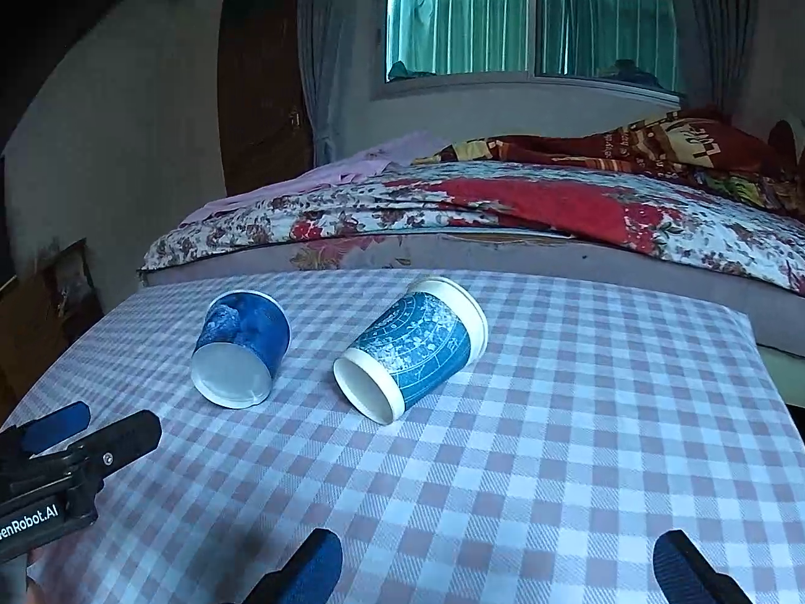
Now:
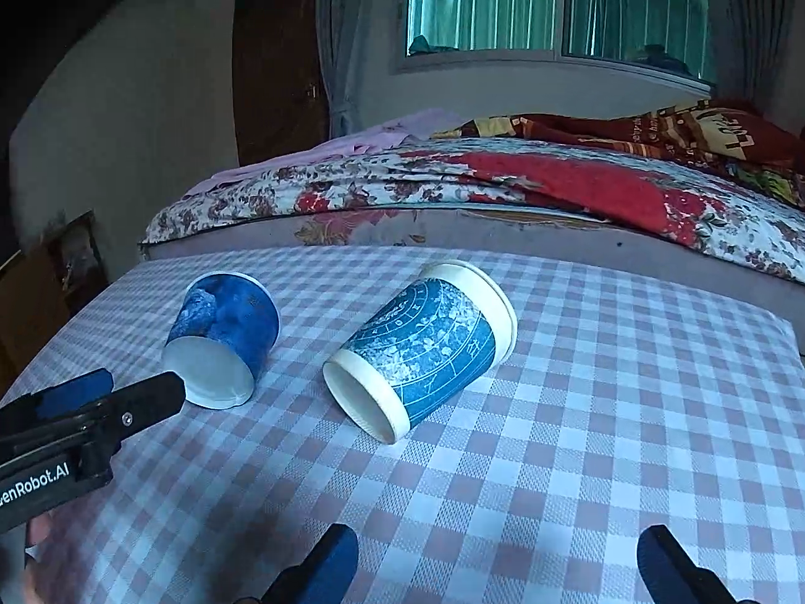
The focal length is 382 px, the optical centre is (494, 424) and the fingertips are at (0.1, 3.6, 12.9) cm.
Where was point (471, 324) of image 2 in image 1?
[450, 326]
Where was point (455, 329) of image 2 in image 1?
[438, 330]
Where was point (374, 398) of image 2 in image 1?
[376, 383]
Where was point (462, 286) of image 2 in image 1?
[442, 297]
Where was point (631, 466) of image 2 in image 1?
[586, 432]
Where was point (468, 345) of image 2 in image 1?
[448, 342]
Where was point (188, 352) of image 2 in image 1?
[216, 358]
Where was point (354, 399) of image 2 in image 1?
[359, 388]
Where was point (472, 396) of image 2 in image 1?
[454, 387]
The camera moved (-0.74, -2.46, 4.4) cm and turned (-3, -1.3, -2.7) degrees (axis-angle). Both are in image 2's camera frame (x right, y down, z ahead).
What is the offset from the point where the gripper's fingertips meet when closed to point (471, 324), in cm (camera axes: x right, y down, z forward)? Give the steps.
Match in image 1: (450, 326)
Lens distortion: too large to triangulate
Estimated depth ≈ 17.6 cm
Right of the camera = (x − centre x) × depth ÷ focal length = (471 − 494) × 17.6 ÷ 382 = -1.1 cm
Down from the camera = (y − centre y) × depth ÷ focal length = (324 − 424) × 17.6 ÷ 382 = -4.6 cm
From the fingertips = (right, down, depth) − fingertips = (-1.1, -4.6, 17.6) − (0.1, 3.6, 12.9) = (-1.2, -8.2, 4.7) cm
Between the fingers? no
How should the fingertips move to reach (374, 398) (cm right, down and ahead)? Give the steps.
Match in image 1: (376, 383)
Lens distortion: small
Without the rotation = (376, 383) rotated by (3, 1.3, 2.7) degrees = (387, 358)
Parallax in y = 358 − 398 = -40 px
Pixels from centre = 358 − 424 = -66 px
Depth = (focal length × move down − pixels from centre × move ahead) ÷ parallax = (382 × (-2.46) − (-66) × 4.4) ÷ (-40) = (-939.72 − (-290.4)) ÷ (-40) = -649.32 ÷ (-40) = 16.2 cm
Right of the camera ≈ -5.3 cm
Down from the camera ≈ -1.2 cm
From the fingertips = (right, down, depth) − fingertips = (-5.3, -1.2, 16.2) − (0.1, 3.6, 12.9) = (-5.4, -4.8, 3.3) cm
Between the fingers? no
